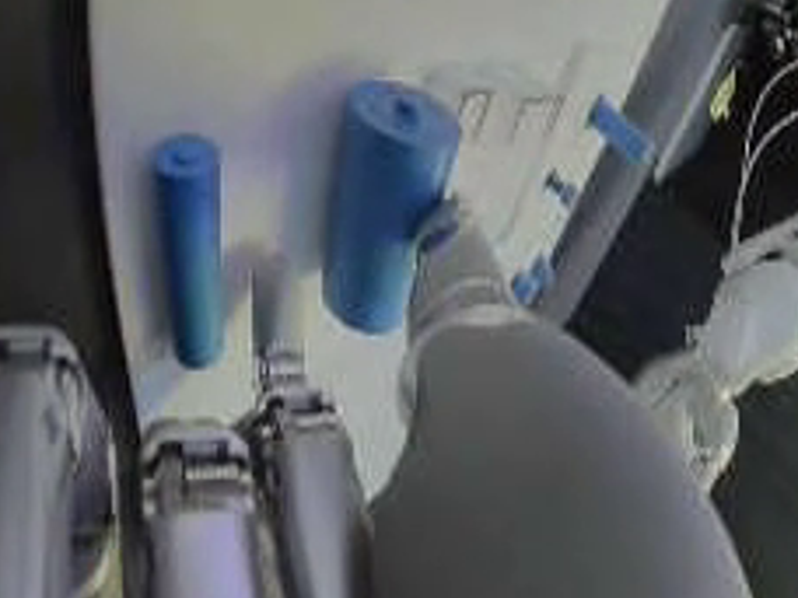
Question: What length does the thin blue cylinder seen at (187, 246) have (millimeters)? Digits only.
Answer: 47

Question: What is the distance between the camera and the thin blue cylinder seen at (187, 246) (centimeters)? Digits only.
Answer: 9

